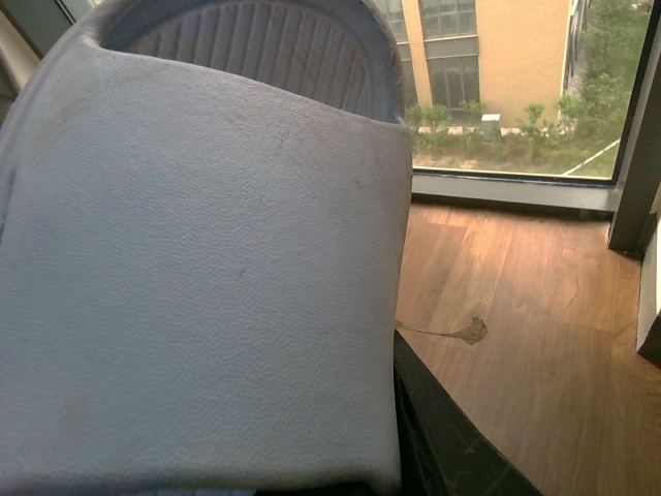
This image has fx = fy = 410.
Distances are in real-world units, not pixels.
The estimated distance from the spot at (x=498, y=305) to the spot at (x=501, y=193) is 33 centimeters.
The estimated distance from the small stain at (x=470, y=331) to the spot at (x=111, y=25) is 75 centimeters.
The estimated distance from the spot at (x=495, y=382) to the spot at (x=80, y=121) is 71 centimeters.
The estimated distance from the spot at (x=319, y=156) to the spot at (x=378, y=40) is 4 centimeters.
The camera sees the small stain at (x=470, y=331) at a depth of 74 centimeters.
